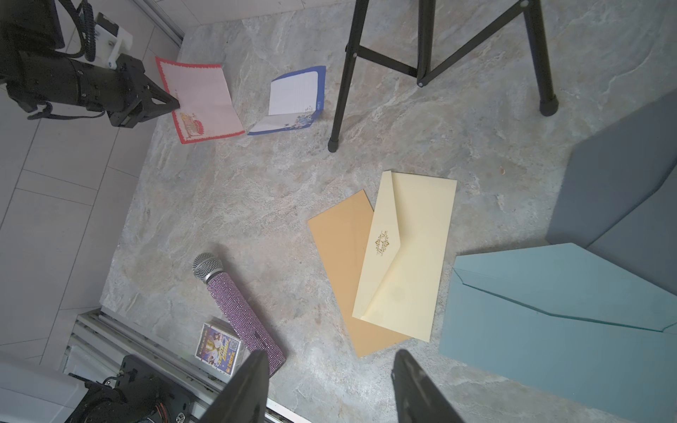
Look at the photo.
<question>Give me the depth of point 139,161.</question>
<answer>0.645 metres</answer>
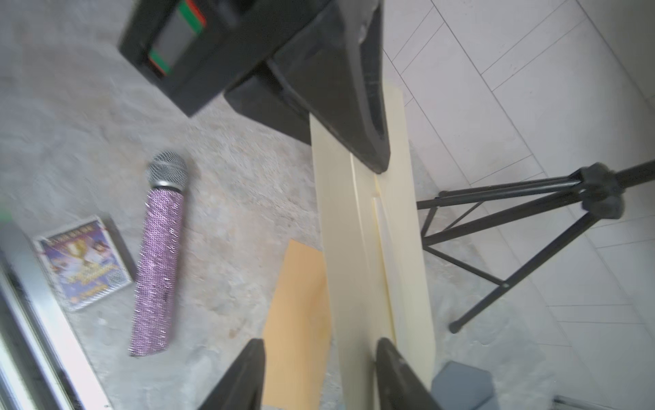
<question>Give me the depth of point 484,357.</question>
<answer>0.499 metres</answer>
